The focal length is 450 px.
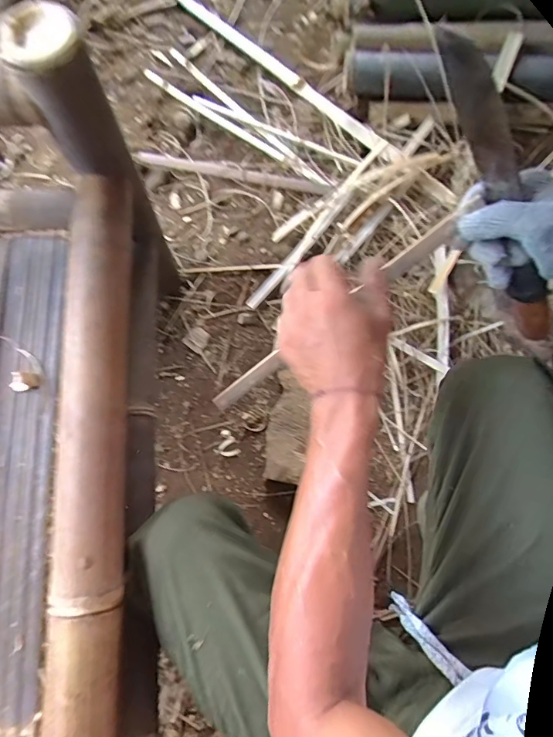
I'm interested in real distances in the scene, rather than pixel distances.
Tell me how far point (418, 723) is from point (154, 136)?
0.991 m

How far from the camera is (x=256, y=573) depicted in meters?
0.457

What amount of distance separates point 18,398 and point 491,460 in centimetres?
47.6

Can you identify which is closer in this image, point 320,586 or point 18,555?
point 320,586

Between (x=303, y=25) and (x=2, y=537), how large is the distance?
3.584 ft

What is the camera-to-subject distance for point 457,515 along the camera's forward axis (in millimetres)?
453

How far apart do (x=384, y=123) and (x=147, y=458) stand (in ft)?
2.595

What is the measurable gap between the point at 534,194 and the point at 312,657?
1.262 ft

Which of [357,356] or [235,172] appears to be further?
[235,172]

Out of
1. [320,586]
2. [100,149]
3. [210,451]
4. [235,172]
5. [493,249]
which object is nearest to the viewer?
[320,586]

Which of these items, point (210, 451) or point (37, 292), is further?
point (210, 451)

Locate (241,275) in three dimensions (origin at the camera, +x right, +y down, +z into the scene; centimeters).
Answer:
(-6.6, -17.5, 84.4)

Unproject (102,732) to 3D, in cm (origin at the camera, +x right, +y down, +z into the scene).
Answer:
(-15.1, 31.6, 39.3)

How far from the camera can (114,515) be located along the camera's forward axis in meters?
0.441

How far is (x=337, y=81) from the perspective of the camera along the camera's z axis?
0.893 metres

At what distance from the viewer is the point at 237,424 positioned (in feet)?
2.568

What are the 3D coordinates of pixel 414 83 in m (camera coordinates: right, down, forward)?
(0.244, -0.506, 0.803)

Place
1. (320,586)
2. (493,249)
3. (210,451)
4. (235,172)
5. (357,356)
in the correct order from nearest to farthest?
(320,586) < (357,356) < (493,249) < (210,451) < (235,172)

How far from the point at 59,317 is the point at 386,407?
20.80 inches

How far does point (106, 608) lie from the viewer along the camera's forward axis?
0.419 meters

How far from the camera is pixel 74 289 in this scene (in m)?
0.486

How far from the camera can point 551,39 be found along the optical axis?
0.887 m

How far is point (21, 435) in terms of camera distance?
45.8 cm
